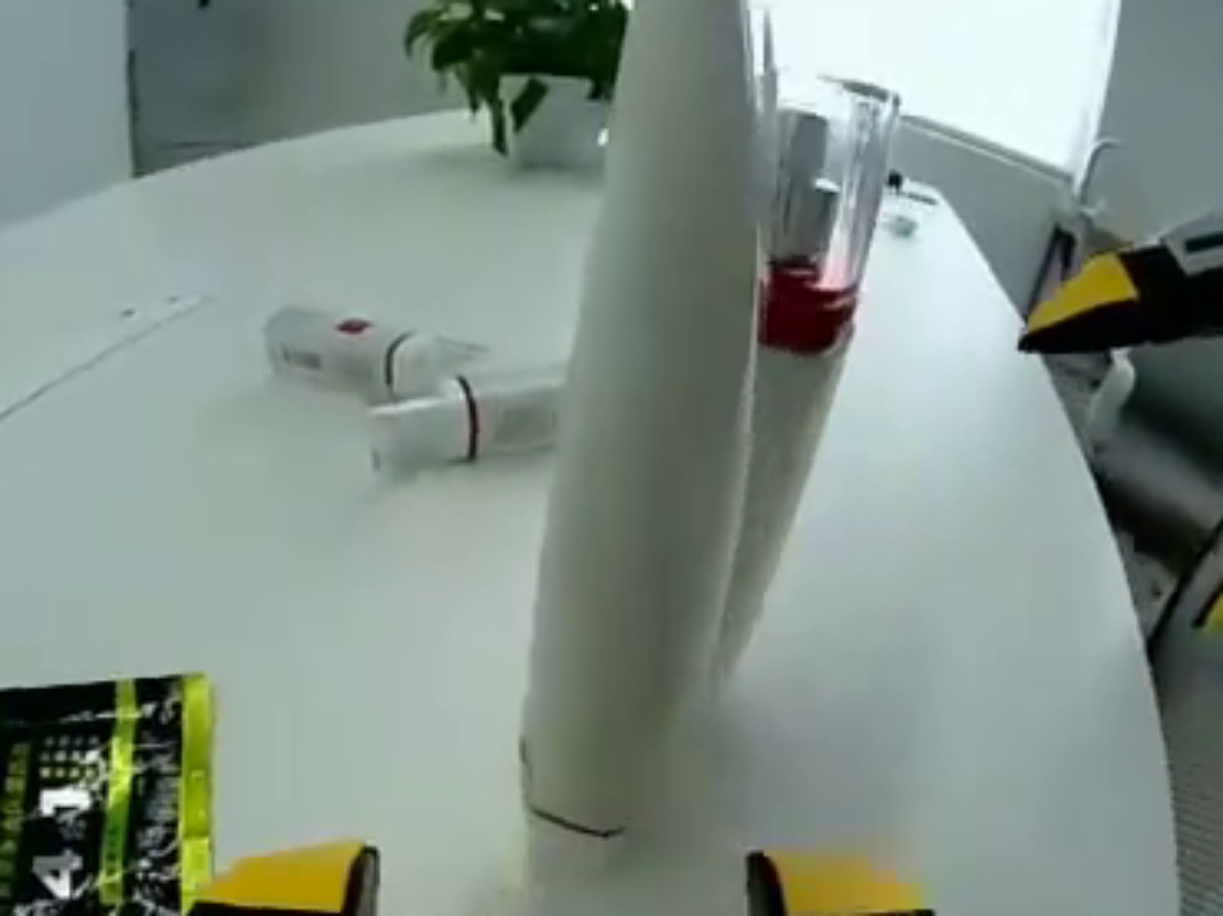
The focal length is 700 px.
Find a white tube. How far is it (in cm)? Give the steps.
Position in the image: (659, 375)
Edges: (578, 316), (752, 341)
Apparent size = sqrt((752 - 578)^2 + (341 - 316)^2) = 176 px
Actual size: about 2.2 cm
Depth = focal length * actual size / apparent size = 700 * 2.2 / 176 = 8.8 cm
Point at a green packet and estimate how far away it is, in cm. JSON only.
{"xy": [11, 838], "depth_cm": 13.2}
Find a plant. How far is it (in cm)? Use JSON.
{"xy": [556, 24], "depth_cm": 67.1}
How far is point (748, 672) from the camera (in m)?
0.211
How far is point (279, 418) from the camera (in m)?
0.300
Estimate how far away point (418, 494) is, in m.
0.265
